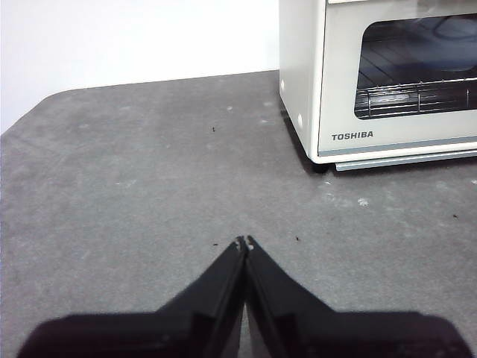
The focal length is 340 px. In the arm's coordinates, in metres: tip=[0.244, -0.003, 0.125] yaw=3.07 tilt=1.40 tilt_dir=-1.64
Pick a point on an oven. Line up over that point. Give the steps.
Oven: at (368, 112)
Where the gripper would land: below the image
Gap right in the image ≈ 0.117 m
Gap up in the image ≈ 0.221 m
Image right, in the arm's axes = (cos(yaw), sin(yaw)) = (cos(3.07), sin(3.07)) = (-0.997, 0.072)
Image up, in the arm's axes = (-sin(yaw), cos(yaw)) = (-0.072, -0.997)
Move = gap right · image right + gap up · image up = 0.117 · (-0.997, 0.072) + 0.221 · (-0.072, -0.997) = (-0.133, -0.212) m
New position = tip + move = (0.244, -0.003) + (-0.133, -0.212) = (0.111, -0.215) m
Distance to move = √((-0.133)² + (-0.212)²) = 0.250 m
Lined up to begin with (within 0.02 m)? 0.250 ≥ 0.02, so no
